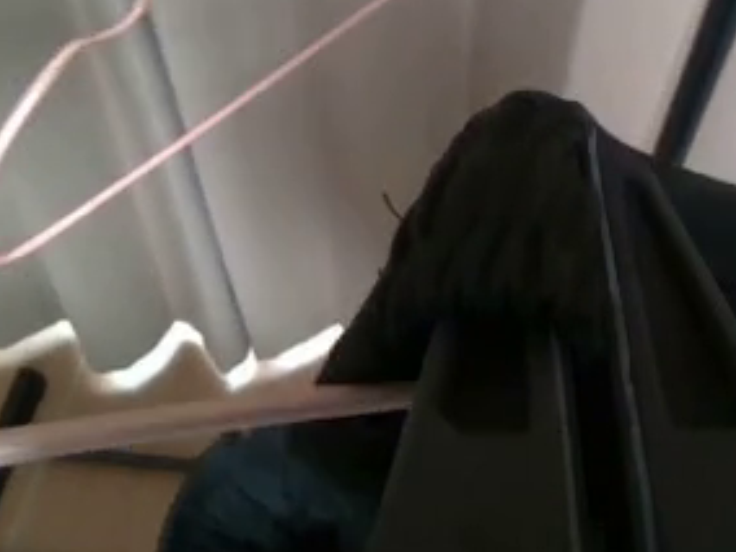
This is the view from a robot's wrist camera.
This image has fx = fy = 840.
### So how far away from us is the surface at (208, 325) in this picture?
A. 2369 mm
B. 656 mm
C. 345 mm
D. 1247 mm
D.

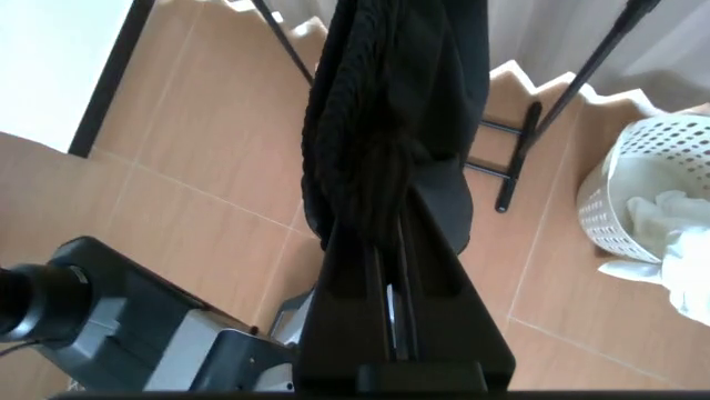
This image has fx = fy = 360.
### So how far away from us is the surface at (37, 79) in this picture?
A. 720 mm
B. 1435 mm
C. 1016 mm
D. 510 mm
B.

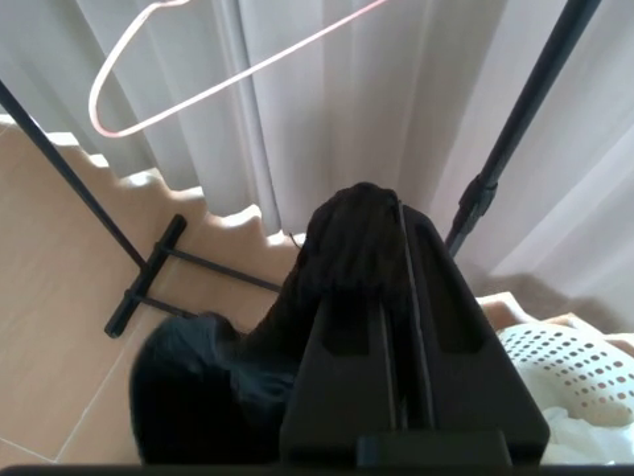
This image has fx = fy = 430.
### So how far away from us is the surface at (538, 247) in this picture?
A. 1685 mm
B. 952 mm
B.

